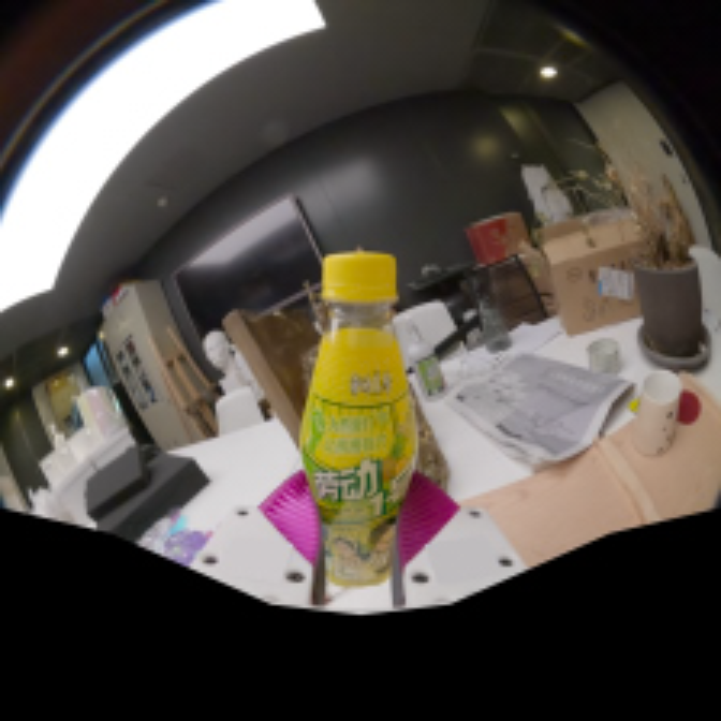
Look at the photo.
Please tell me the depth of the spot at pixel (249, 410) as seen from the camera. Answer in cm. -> 170.3 cm
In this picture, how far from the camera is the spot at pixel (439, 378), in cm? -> 69.7 cm
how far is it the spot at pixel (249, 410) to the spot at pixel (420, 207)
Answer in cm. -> 206.6 cm
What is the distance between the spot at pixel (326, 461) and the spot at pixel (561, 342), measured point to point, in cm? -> 79.8 cm
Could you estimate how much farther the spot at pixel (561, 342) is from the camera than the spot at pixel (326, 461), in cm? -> 54.4 cm
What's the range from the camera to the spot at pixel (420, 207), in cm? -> 210.8 cm
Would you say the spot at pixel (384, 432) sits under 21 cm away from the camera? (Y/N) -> Y
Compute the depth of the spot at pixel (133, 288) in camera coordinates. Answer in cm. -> 212.7 cm
